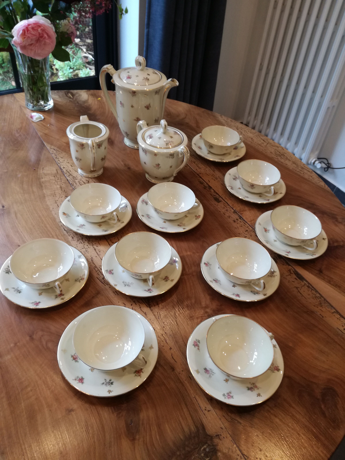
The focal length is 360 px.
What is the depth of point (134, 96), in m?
0.84
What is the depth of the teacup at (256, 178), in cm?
85.6
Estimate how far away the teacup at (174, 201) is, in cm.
75.8
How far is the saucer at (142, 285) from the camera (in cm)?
65.8
